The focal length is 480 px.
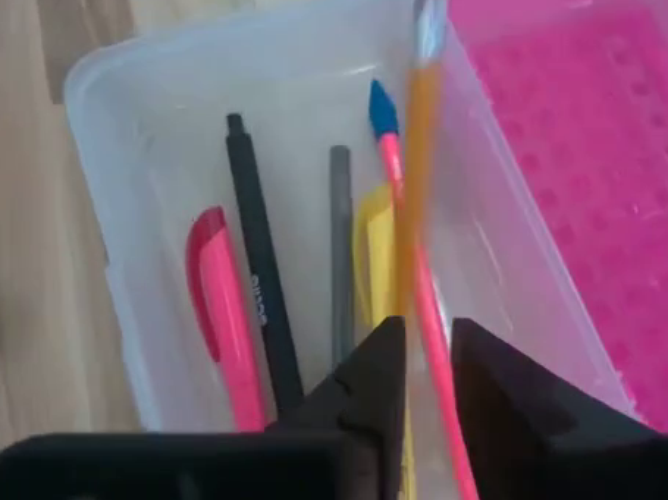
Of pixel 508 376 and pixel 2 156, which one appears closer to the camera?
pixel 508 376

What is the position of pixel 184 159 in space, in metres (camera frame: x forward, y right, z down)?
(0.190, -0.057, -0.035)

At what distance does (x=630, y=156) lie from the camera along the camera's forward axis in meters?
0.20

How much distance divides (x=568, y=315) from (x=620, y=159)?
9.0 centimetres

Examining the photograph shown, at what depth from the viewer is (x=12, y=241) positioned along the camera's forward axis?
18.2 cm

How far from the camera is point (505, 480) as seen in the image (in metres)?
0.07

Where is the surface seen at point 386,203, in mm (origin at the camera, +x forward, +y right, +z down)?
(175, 20, -17)

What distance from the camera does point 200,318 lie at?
170mm

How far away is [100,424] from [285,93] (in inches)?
5.50

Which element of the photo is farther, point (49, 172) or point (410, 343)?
point (49, 172)

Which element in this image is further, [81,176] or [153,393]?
[81,176]

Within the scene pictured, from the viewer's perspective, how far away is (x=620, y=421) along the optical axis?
0.188 ft

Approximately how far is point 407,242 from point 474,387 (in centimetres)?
9.2

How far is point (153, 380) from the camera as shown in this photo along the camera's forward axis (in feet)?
0.46

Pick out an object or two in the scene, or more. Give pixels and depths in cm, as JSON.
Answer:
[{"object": "blurred orange pencil", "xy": [423, 148], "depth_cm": 18.6}, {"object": "black pen", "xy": [257, 251], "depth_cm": 16.9}, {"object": "pink pen", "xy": [219, 324], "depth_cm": 16.3}, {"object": "pink lid", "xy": [646, 207], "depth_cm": 19.0}]

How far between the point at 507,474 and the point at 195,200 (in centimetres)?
15.0

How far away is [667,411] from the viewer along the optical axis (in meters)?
0.17

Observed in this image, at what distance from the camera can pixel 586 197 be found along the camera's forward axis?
0.625 ft
